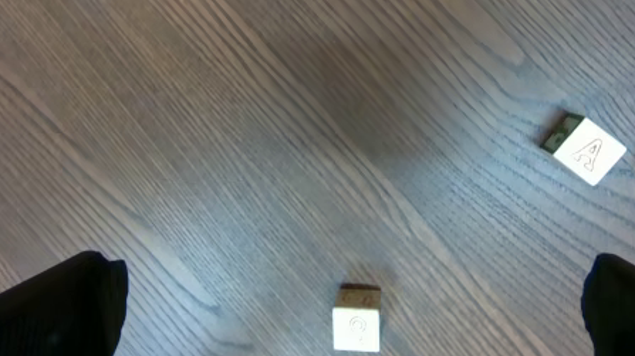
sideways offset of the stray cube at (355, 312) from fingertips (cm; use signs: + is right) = 1.3
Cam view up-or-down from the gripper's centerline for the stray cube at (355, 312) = down
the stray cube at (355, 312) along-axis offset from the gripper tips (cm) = 14.3
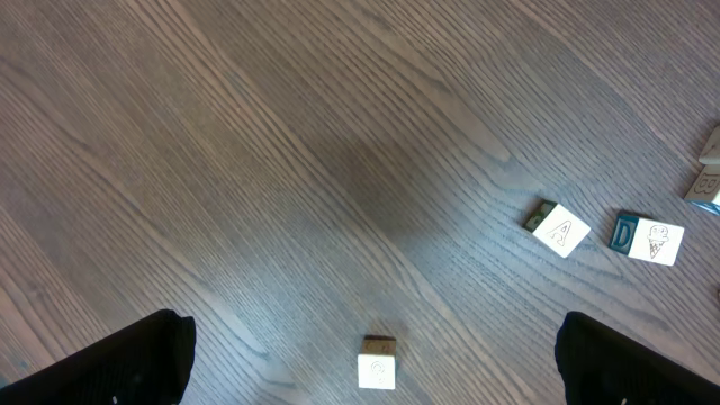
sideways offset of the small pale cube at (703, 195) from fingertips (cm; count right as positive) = 25.1
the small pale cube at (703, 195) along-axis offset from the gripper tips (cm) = 17.1
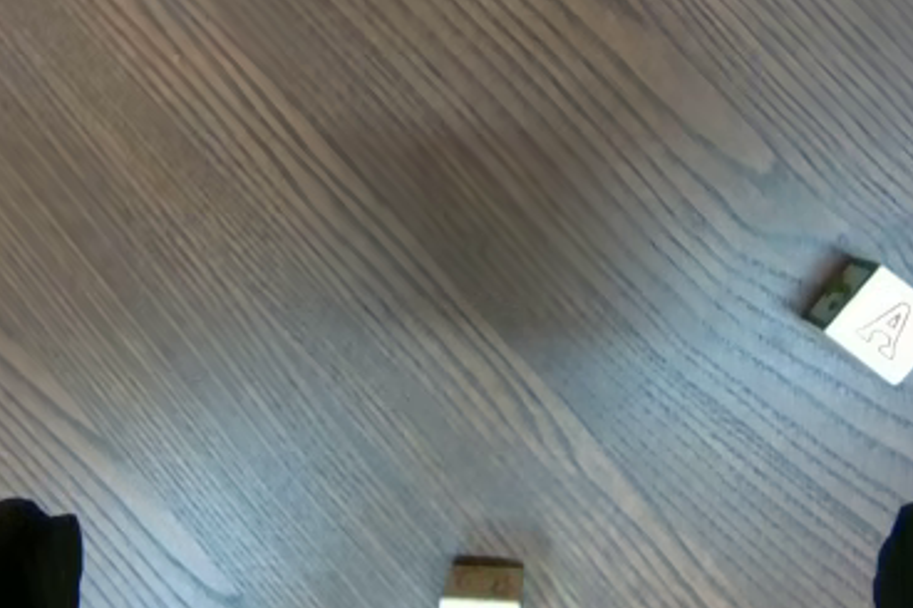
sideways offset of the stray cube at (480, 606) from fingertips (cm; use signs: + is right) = 1.3
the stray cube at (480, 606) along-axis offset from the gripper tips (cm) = 14.3
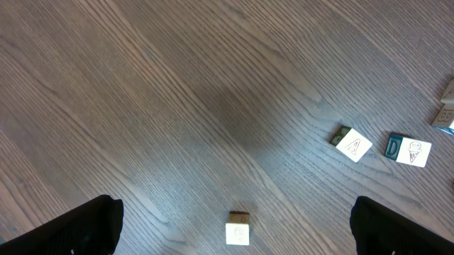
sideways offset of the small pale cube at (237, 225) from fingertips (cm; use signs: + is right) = 1.3
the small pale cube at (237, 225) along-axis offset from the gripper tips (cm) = 14.5
